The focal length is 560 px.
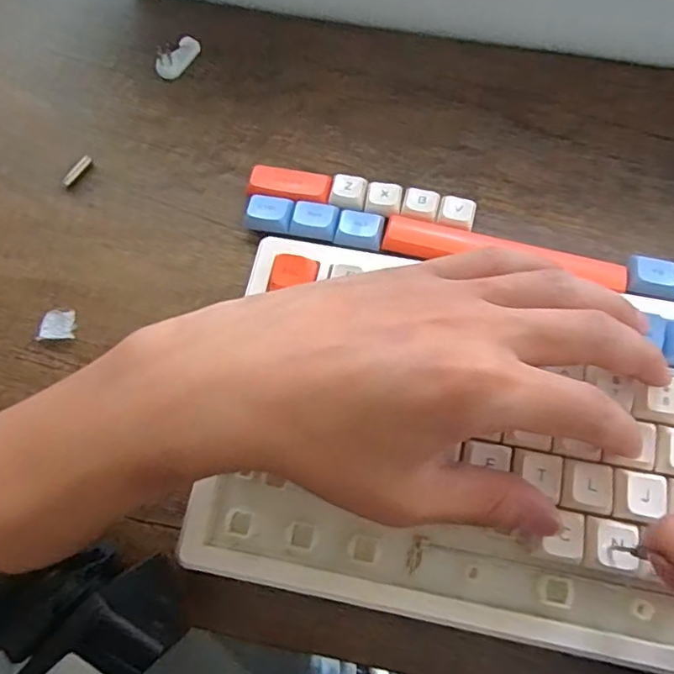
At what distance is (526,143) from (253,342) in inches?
8.19

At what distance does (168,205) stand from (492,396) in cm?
20.2

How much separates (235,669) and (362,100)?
1.276 ft

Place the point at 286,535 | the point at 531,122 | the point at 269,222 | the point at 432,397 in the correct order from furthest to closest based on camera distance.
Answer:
1. the point at 531,122
2. the point at 269,222
3. the point at 286,535
4. the point at 432,397

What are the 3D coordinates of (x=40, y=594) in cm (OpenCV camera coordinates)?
(-9.6, 8.3, 18.7)

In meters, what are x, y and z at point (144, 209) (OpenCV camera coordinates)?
(-0.098, -0.066, 0.286)

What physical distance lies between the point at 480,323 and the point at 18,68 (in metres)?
0.32

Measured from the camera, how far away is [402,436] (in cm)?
16.0

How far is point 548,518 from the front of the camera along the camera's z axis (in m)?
0.19

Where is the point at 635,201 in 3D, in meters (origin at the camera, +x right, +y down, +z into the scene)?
(0.153, -0.070, 0.277)

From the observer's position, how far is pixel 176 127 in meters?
0.30

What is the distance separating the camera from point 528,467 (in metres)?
0.20

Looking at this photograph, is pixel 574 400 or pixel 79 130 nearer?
pixel 574 400

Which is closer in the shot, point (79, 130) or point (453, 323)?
point (453, 323)

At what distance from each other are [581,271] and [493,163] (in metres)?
0.08

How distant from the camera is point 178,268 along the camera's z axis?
0.27 meters

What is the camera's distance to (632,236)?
0.27 meters

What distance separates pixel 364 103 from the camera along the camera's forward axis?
1.016 feet

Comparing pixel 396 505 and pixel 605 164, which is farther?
pixel 605 164

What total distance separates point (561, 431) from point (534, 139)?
7.45 inches

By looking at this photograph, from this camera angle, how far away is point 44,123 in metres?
0.31

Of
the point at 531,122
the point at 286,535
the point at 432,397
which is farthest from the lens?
the point at 531,122

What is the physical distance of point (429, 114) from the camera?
30.2cm
